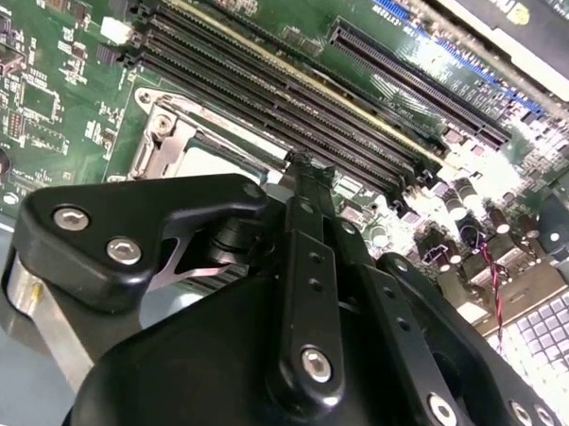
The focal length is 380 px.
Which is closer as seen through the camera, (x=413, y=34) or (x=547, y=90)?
(x=547, y=90)

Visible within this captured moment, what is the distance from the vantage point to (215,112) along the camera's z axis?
17.1 centimetres

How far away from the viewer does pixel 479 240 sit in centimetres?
18.8

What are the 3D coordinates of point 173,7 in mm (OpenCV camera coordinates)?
(-43, -80, 142)

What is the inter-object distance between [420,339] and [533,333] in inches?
5.53

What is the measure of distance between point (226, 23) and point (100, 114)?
0.254 ft

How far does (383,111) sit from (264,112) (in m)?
0.053

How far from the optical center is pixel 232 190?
0.110m

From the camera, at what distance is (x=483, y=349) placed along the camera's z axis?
0.093 meters

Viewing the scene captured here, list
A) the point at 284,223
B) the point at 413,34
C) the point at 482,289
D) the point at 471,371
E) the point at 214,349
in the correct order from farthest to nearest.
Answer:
1. the point at 482,289
2. the point at 413,34
3. the point at 284,223
4. the point at 471,371
5. the point at 214,349

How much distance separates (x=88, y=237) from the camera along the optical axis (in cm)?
7.0

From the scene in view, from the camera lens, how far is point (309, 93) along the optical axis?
0.160m

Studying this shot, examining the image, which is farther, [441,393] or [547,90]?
[547,90]

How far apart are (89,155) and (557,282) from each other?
0.241 m

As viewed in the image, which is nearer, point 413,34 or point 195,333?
point 195,333

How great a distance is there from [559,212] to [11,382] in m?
0.276

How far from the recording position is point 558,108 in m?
0.090

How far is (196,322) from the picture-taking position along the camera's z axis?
0.224ft

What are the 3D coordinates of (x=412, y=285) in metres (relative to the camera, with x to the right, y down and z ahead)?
(0.037, 0.021, 0.109)

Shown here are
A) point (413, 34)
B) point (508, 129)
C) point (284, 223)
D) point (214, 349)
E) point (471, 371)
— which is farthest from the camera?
point (508, 129)

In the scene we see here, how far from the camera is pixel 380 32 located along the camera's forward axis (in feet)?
0.478

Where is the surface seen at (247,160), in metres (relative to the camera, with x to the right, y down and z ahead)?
(-0.018, -0.026, 0.182)

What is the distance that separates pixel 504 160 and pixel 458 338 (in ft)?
0.383
